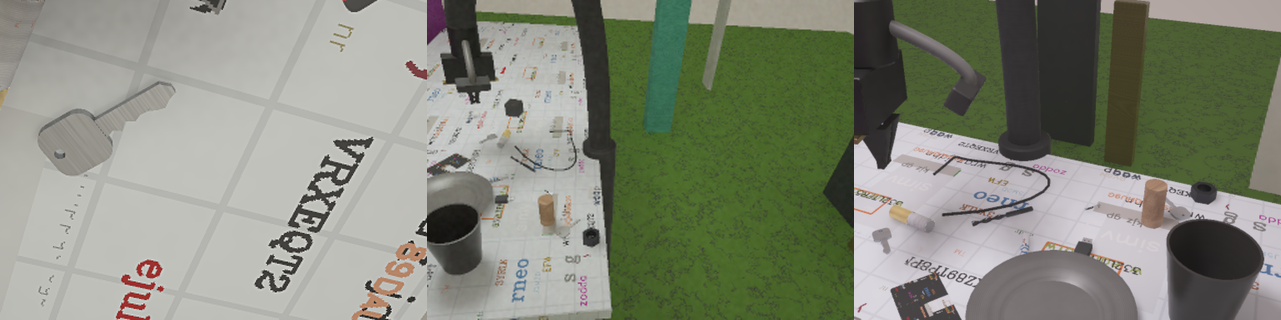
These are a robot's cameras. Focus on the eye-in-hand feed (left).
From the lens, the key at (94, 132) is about 23 cm away.
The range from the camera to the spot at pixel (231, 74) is 23 cm.
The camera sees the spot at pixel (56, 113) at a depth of 23 cm.
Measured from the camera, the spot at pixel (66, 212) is 25 cm away.
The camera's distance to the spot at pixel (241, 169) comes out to 25 cm.
